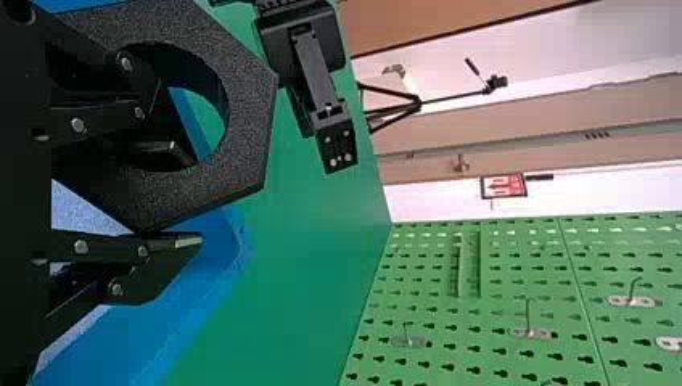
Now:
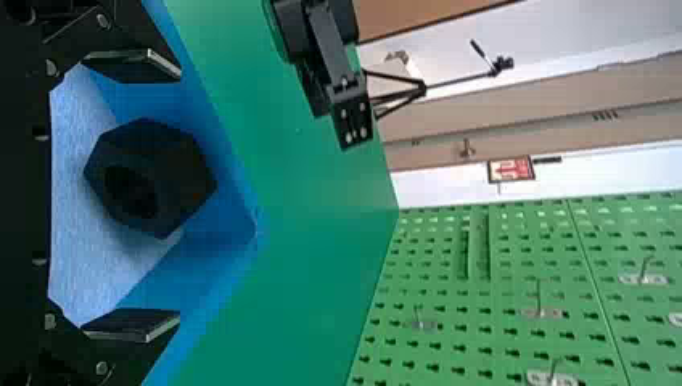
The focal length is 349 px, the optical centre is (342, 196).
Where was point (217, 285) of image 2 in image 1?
[198, 306]
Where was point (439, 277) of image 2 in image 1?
[429, 294]
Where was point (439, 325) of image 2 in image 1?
[428, 343]
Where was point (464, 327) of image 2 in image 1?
[452, 345]
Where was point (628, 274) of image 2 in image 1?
[616, 295]
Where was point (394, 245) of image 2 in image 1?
[386, 259]
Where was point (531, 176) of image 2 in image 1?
[524, 192]
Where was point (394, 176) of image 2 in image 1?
[388, 189]
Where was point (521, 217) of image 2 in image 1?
[513, 235]
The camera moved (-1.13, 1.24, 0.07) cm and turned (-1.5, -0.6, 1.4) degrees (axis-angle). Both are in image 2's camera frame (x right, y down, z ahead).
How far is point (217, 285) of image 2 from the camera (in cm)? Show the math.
In image 1: (198, 306)
Lens distortion: small
Corrected for the turn = (198, 306) rotated by (1.5, 0.6, -1.4) degrees = (206, 299)
Parallax in y = 299 - 285 = 14 px
Pixels from centre = 299 - 196 = 103 px
Depth = (focal length * move down - pixels from centre * move ahead) / parallax = (349 * 1.24 - 103 * 0.07) / 14 = (432.76 - 7.21) / 14 = 425.55 / 14 = 30.4 cm
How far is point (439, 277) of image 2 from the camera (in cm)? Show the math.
In image 1: (429, 294)
Lens distortion: small
Corrected for the turn = (429, 294) rotated by (1.5, 0.6, -1.4) degrees = (435, 282)
Parallax in y = 282 - 277 = 5 px, too small to triangulate
Depth by eye: about 89.8 cm
